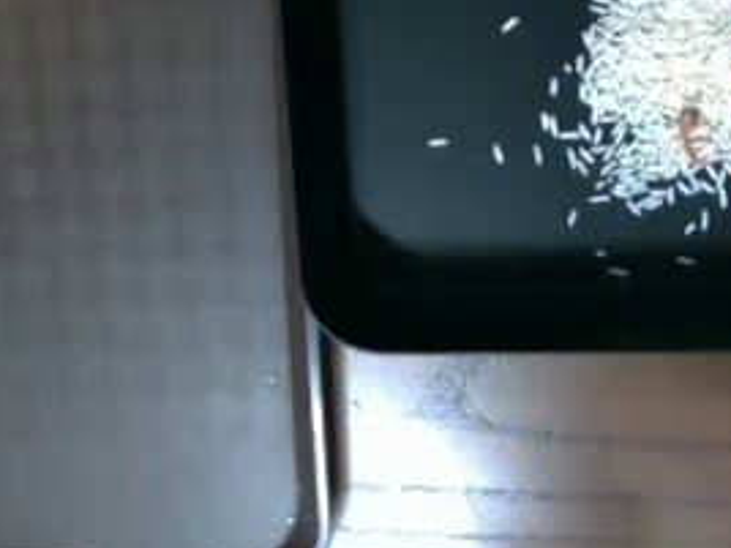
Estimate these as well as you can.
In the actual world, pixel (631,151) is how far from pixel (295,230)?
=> Approx. 0.112 m
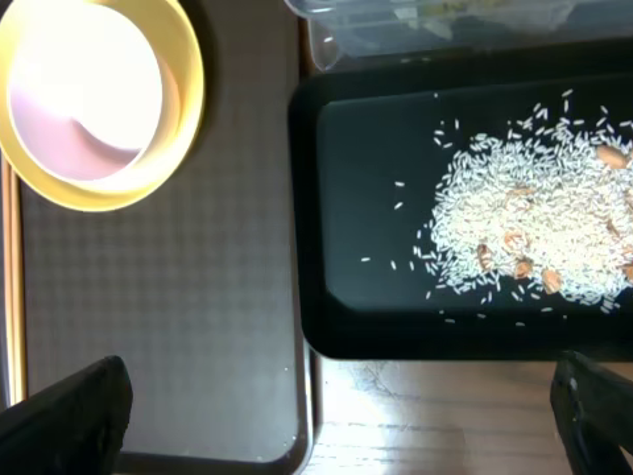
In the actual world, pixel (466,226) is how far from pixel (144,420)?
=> Approx. 0.305 m
